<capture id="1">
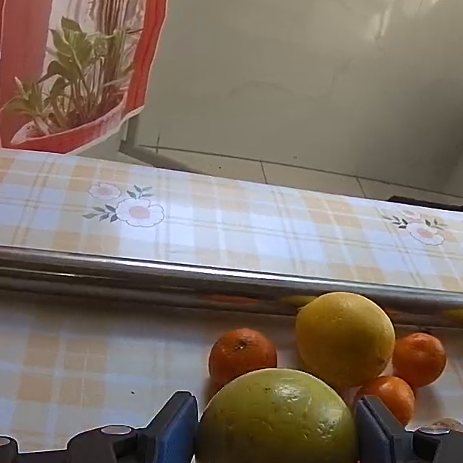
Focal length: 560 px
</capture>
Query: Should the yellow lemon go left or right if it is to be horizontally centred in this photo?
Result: Left
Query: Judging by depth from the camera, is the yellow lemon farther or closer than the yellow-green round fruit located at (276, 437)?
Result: Farther
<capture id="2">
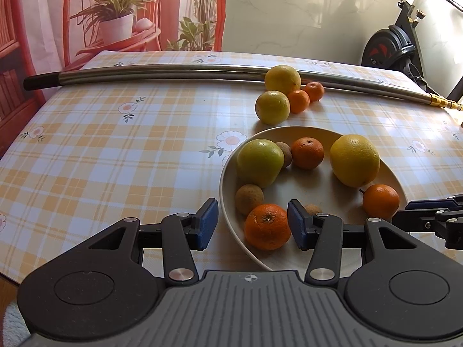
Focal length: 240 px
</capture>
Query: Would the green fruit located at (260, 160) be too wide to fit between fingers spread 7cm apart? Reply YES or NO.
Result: NO
